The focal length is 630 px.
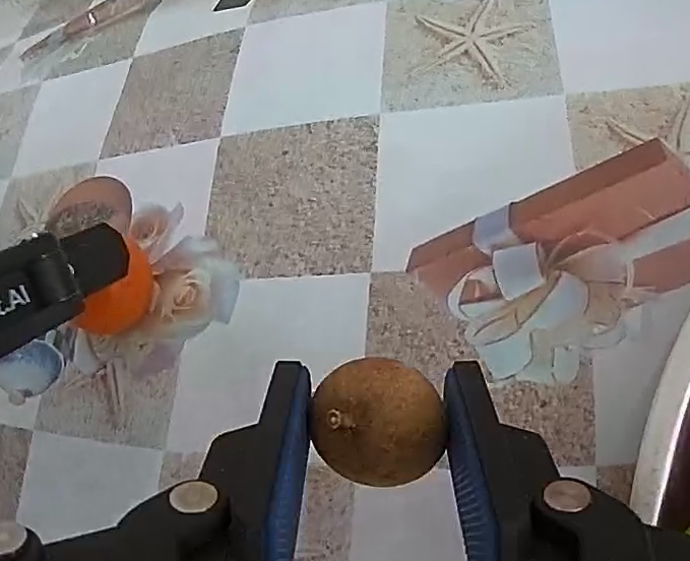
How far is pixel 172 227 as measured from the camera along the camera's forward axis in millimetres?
234

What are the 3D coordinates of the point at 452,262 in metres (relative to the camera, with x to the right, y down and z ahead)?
(0.033, -0.005, 0.189)

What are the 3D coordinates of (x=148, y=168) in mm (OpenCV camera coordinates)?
(-83, -46, 251)

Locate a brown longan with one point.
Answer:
(379, 422)

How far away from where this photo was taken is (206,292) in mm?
216

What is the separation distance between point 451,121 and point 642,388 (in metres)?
0.110

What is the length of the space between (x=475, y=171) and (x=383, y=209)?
3.3 cm

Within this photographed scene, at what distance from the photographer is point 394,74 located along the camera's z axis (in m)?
0.225

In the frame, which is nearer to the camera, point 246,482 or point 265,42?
point 246,482

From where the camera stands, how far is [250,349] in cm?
20.1

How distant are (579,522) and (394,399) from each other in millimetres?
45

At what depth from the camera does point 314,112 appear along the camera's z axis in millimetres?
231

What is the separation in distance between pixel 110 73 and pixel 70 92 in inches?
1.05

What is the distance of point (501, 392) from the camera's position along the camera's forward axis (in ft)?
0.552

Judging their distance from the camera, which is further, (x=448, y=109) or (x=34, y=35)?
(x=34, y=35)

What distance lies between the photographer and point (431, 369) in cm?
17.8

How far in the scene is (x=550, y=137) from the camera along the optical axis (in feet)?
0.635

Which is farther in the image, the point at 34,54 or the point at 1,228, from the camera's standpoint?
the point at 34,54
